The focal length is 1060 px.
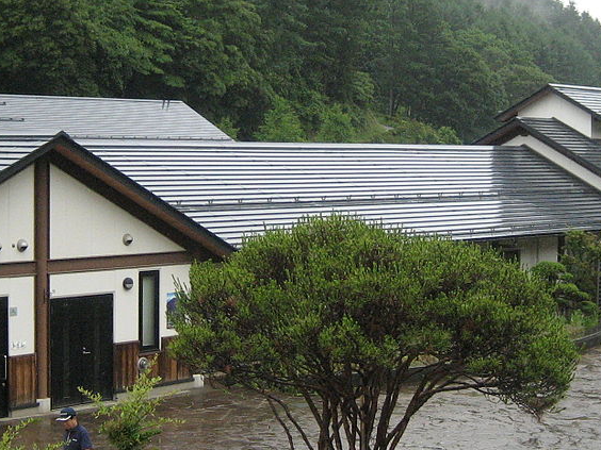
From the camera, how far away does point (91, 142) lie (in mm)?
26407

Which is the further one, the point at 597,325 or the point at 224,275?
the point at 597,325

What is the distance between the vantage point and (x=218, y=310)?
10.1 m

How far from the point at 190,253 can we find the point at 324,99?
5669 cm

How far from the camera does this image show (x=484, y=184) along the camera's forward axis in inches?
1298

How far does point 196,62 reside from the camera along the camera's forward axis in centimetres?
6495

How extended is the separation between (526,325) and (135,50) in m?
53.6

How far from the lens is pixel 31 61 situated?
56.7 m

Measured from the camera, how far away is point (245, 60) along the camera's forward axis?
69.4 meters

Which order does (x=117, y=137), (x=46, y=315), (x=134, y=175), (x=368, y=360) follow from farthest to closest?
1. (x=117, y=137)
2. (x=134, y=175)
3. (x=46, y=315)
4. (x=368, y=360)

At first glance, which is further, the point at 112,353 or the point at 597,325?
the point at 597,325

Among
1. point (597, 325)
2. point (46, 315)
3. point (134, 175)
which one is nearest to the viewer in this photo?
point (46, 315)

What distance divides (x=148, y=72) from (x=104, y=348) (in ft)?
141

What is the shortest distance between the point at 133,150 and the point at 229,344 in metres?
17.6

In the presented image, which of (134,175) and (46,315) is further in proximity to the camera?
(134,175)

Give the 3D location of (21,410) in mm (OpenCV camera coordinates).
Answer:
(-5197, 3459, 19748)

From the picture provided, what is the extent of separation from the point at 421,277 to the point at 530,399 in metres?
1.55

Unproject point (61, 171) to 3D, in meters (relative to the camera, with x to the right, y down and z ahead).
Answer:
(-4.55, -1.01, 20.18)

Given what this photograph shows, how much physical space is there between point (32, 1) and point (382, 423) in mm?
50241

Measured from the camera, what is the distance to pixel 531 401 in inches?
381

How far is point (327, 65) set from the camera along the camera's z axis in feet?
262

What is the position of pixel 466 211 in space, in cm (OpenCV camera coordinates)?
(467, -39, 3000)

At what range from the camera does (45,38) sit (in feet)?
185
